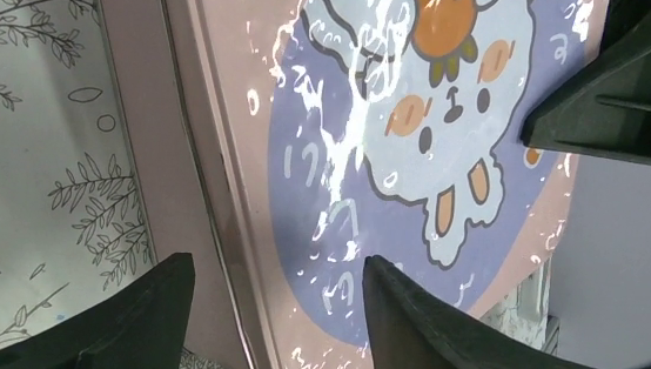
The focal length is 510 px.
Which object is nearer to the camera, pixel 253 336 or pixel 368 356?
pixel 253 336

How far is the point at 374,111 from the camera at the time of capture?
0.15 m

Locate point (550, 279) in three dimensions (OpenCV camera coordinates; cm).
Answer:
(34.1, 14.5, 79.0)

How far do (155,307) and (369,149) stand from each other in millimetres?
80

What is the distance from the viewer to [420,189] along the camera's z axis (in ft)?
0.58

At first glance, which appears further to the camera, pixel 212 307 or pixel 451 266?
pixel 451 266

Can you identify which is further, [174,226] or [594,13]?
[594,13]

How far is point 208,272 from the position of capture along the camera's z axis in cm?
14.6

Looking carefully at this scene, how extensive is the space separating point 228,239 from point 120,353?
0.179 ft

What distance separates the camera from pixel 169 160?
0.14 metres

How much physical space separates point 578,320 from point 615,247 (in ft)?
0.43

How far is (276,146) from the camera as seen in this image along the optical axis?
0.13 metres

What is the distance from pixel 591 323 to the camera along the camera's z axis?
0.78 meters

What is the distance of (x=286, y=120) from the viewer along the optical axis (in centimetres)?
12.9

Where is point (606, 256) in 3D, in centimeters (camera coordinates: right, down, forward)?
(39.7, 10.3, 74.1)

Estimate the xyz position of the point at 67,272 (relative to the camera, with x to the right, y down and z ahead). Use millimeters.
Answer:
(-82, 28, 153)

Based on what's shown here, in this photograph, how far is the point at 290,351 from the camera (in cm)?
14.9

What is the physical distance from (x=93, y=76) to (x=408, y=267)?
124mm

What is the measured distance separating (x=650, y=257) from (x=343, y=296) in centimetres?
70.3

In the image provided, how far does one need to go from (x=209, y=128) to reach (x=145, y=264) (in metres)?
0.08

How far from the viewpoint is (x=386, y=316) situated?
0.377 feet

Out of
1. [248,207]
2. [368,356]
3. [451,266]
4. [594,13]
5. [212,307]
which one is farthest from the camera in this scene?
[594,13]

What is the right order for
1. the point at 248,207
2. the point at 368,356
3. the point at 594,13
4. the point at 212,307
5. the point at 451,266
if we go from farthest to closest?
the point at 594,13
the point at 451,266
the point at 368,356
the point at 212,307
the point at 248,207
